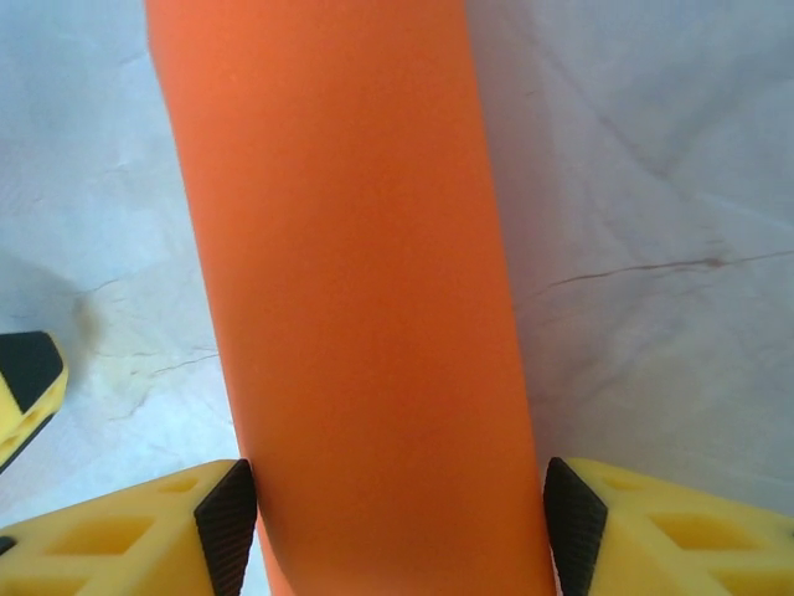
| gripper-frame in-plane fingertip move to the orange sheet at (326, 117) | Left by 1.1 cm; up by 6.5 cm. |
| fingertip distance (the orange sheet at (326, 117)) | 6.6 cm. |
